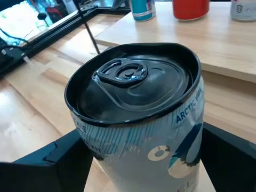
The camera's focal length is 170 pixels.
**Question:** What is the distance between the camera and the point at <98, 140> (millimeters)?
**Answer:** 66 mm

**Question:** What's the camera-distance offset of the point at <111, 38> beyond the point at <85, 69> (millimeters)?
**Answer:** 273 mm

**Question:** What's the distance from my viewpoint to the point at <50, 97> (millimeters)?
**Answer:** 359 mm

